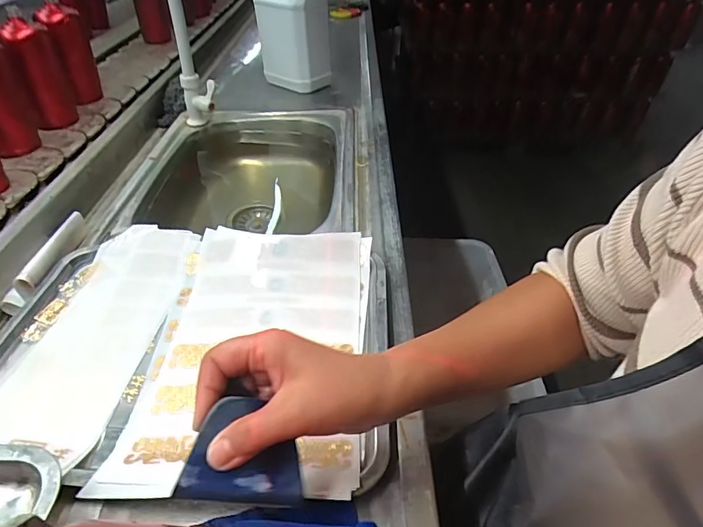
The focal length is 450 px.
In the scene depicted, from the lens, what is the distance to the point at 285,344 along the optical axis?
0.932 ft

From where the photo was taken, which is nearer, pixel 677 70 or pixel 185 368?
pixel 185 368

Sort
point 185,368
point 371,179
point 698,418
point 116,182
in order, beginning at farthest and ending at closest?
point 116,182
point 371,179
point 185,368
point 698,418

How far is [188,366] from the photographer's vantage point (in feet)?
1.369

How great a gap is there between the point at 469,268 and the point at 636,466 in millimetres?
1065

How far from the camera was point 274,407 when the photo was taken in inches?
10.30

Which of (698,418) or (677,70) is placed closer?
(698,418)

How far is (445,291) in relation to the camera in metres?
1.232

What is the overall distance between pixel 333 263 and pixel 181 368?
0.641 feet

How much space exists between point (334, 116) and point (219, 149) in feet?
0.821

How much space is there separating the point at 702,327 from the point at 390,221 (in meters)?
0.407

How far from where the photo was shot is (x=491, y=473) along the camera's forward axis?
40.8 centimetres

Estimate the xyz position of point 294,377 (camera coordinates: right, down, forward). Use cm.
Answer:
(-3.5, 6.8, 26.9)

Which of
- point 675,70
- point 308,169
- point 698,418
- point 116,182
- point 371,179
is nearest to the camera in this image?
point 698,418

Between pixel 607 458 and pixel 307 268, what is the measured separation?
13.92 inches

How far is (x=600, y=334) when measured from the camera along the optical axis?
345 millimetres

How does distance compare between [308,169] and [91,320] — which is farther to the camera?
[308,169]

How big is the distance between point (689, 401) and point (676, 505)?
0.134ft

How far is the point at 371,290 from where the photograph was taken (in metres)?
0.474

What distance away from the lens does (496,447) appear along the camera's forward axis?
415mm

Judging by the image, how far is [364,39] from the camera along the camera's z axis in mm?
1339

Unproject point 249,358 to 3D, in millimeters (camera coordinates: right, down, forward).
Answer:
(-64, 59, 279)

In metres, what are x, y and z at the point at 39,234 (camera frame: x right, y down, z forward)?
(-0.417, -0.038, 0.582)
